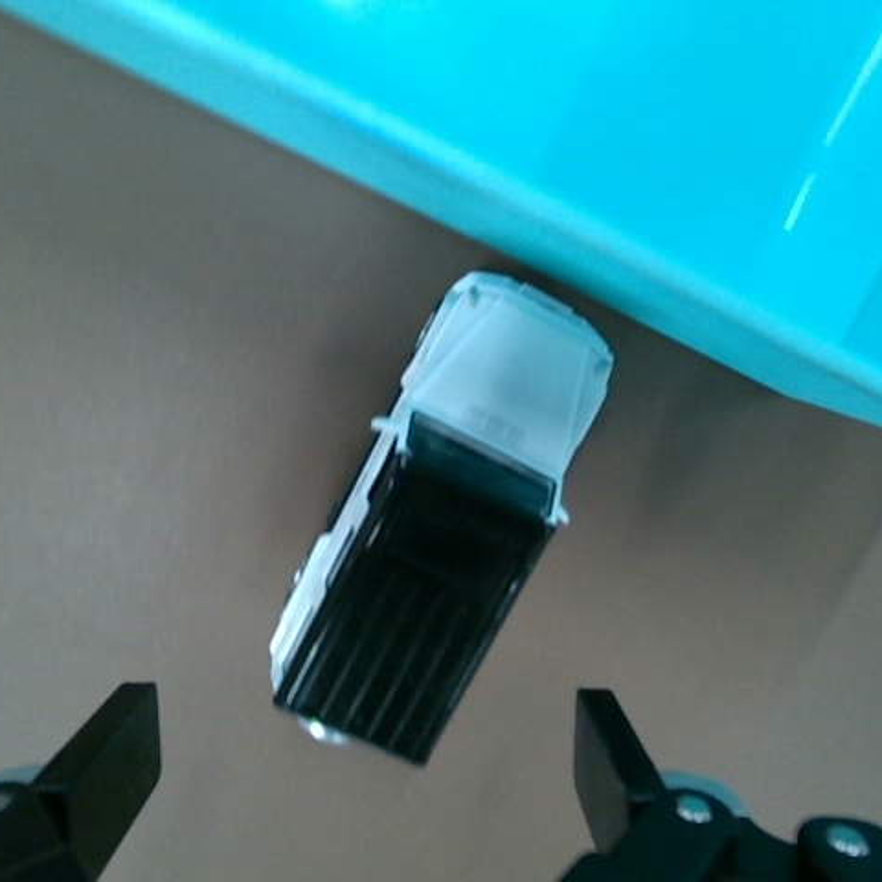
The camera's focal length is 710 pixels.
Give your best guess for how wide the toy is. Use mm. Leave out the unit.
52
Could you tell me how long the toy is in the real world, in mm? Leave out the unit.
127
